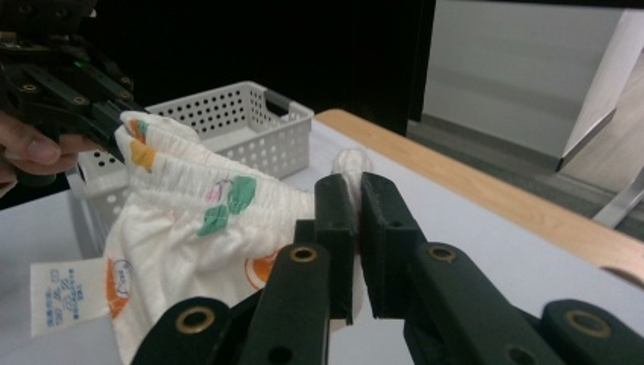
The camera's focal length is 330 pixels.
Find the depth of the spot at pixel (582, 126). Around 150.0 centimeters.
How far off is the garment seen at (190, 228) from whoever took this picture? Around 13.4 centimeters.
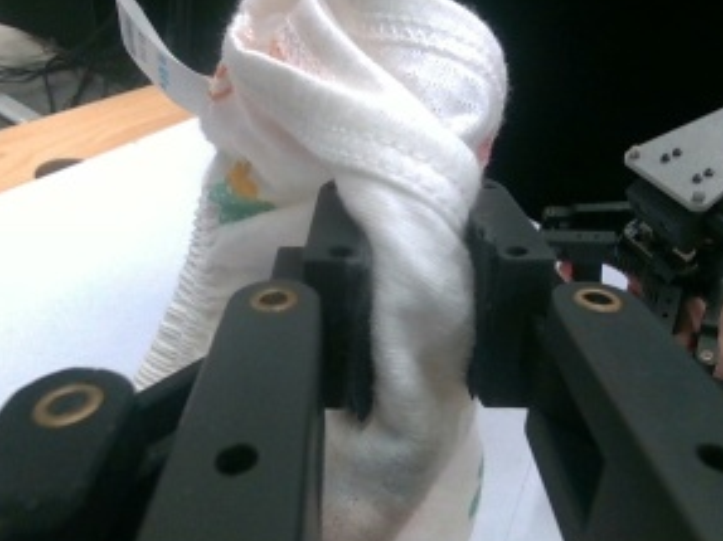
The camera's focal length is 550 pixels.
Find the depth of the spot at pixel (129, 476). Around 6.1 centimeters.
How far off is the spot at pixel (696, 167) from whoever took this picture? Around 27.7 centimeters.
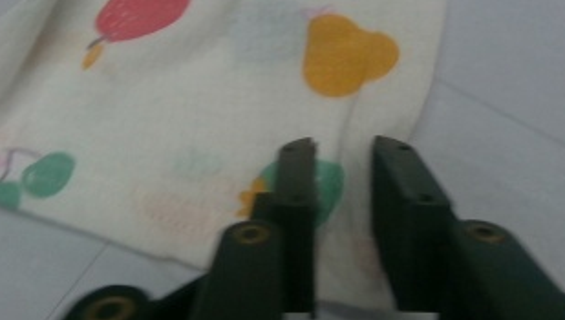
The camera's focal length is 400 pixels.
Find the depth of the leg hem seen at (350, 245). Around 8.9 centimeters.
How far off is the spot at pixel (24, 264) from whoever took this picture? Around 12.1 centimeters.
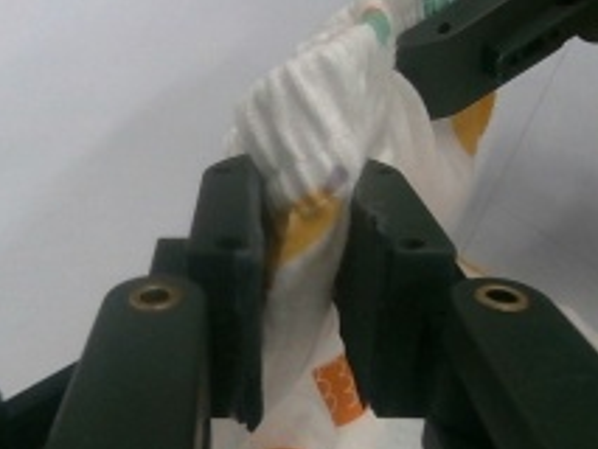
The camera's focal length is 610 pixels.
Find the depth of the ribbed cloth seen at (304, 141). Around 9.8 centimeters.
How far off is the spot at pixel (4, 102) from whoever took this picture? Around 21.9 centimeters.
